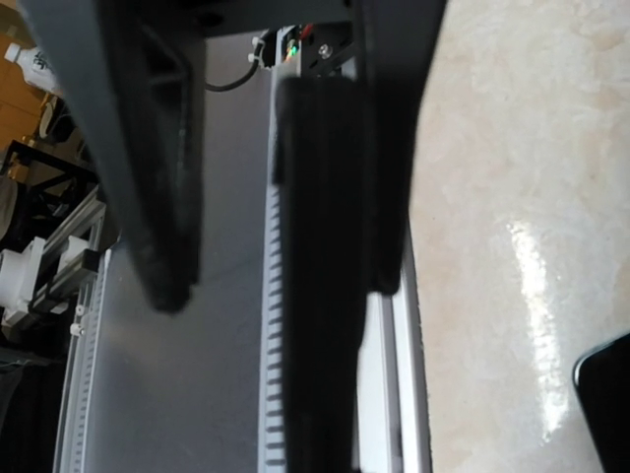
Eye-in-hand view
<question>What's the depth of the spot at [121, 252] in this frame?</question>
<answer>638 mm, roughly.</answer>
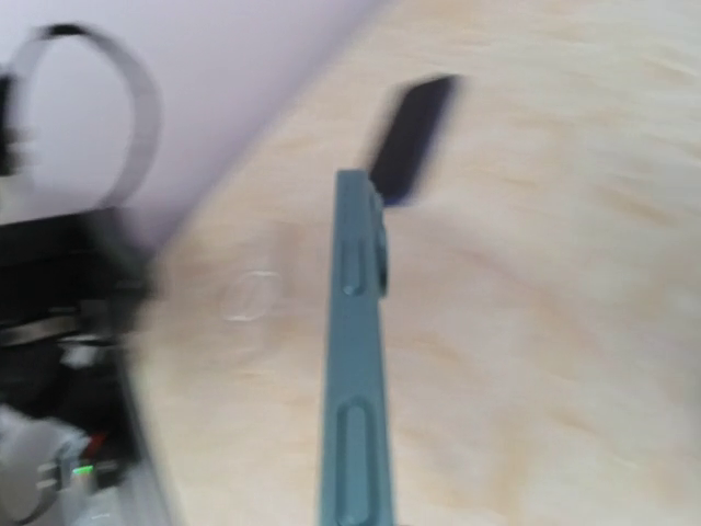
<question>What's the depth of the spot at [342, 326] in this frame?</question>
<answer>85 mm, roughly.</answer>
